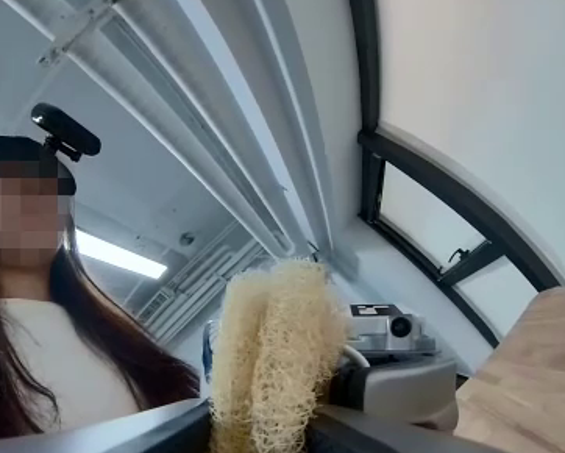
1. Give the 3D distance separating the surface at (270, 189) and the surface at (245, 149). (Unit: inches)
14.7
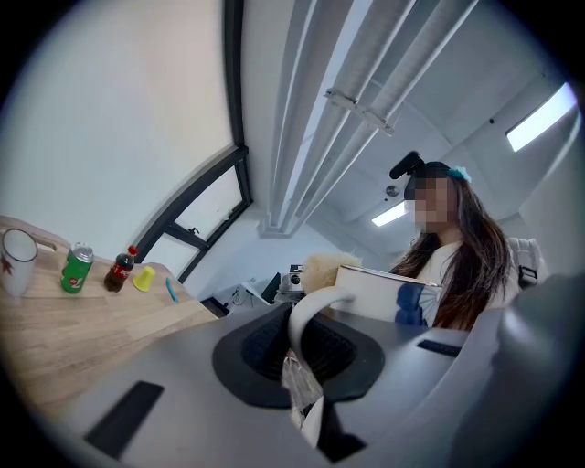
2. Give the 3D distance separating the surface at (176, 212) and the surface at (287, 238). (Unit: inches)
87.2
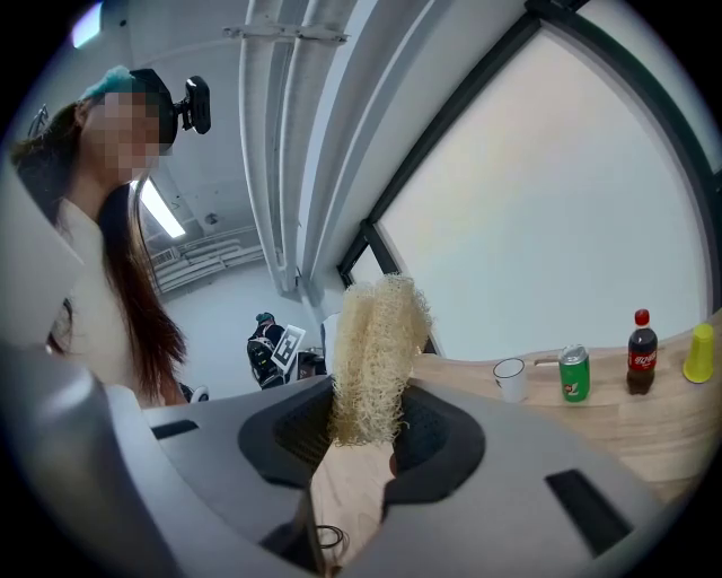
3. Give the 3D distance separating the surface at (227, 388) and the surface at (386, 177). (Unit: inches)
125.3
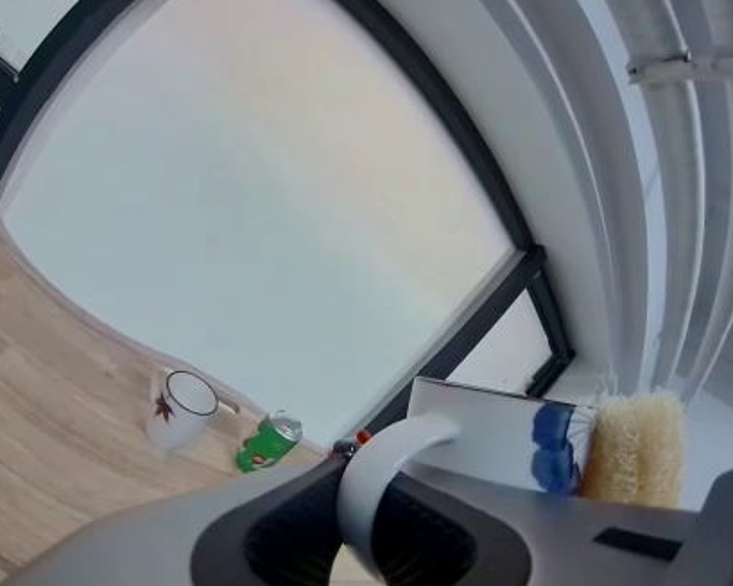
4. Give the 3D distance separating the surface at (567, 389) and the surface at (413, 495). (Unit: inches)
70.7
